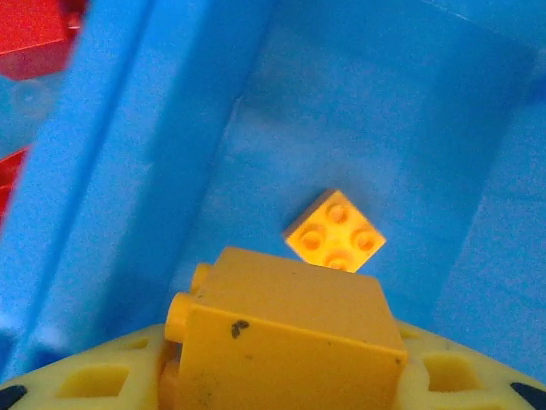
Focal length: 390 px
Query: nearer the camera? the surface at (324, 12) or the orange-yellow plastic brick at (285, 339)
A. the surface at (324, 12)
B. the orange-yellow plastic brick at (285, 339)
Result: B. the orange-yellow plastic brick at (285, 339)
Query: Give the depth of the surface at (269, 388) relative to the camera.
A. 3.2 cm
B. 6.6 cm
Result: B. 6.6 cm
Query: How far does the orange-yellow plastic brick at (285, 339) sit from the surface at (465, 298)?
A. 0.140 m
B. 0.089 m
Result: A. 0.140 m
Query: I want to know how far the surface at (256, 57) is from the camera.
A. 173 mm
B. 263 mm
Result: A. 173 mm
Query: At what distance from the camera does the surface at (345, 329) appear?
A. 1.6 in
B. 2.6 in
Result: B. 2.6 in
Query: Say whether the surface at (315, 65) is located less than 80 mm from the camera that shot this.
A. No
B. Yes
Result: A. No
